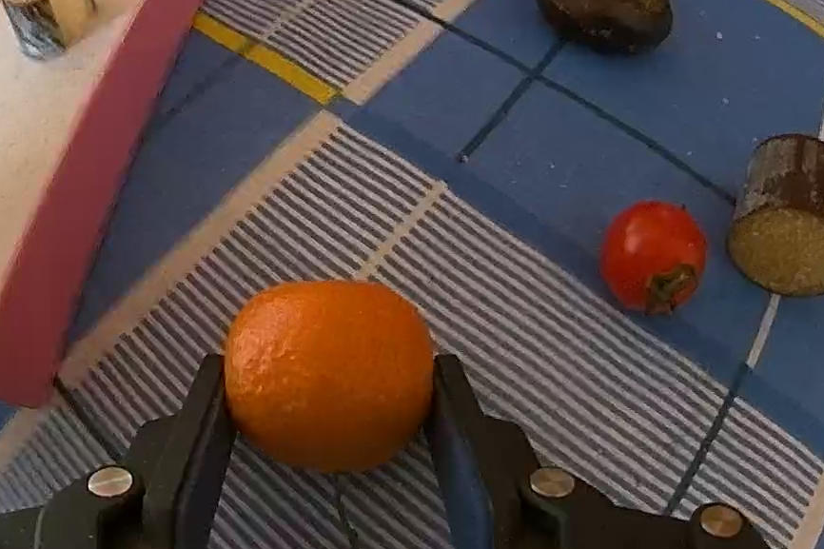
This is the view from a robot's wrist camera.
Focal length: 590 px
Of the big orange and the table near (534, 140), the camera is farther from the table.
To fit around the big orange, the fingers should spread 39 mm.
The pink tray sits 163 mm from the camera.
